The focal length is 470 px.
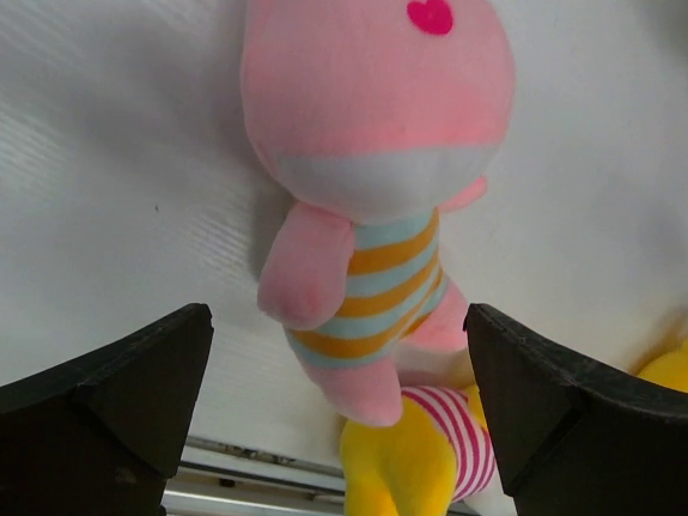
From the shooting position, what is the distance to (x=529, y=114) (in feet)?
0.852

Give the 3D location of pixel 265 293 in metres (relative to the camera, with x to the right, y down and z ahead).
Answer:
(-0.026, 0.012, 0.158)

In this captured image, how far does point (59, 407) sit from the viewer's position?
0.251 feet

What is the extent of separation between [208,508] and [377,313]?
0.650ft

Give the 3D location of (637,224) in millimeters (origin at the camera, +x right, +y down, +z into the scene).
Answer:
(217, -25, 338)

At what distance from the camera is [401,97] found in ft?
0.438

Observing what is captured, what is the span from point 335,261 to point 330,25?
7.3cm

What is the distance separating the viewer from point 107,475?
9.0 centimetres

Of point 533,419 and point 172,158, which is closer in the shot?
point 533,419

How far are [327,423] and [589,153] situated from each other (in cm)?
23.8

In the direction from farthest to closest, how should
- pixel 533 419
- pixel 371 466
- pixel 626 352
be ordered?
pixel 626 352 → pixel 371 466 → pixel 533 419

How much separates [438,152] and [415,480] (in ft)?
0.566

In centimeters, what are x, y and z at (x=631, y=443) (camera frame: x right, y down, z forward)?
(3.8, 2.5, 6.1)

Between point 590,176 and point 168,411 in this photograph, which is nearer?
point 168,411

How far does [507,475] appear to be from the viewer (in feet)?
0.368

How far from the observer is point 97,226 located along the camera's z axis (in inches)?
7.81

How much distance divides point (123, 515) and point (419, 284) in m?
0.135

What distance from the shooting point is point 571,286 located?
1.106ft

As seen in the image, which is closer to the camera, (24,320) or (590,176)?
(24,320)

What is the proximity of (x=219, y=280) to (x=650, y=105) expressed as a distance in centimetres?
28.6

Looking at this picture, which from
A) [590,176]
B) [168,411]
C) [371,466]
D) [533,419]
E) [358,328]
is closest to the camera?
[533,419]

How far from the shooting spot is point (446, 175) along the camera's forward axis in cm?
15.4

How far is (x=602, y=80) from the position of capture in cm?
27.0
